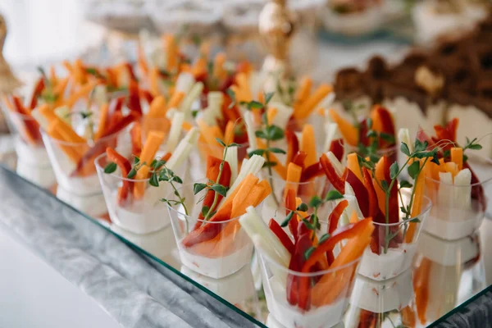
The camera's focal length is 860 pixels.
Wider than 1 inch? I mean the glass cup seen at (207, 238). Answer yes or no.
yes
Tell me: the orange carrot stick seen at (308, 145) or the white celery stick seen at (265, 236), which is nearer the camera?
white celery stick
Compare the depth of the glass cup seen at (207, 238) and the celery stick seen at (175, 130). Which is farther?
celery stick
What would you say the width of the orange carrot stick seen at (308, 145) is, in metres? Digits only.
0.012
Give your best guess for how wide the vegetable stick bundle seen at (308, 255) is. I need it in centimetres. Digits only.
7.7
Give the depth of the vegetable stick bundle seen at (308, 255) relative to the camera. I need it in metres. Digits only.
0.559
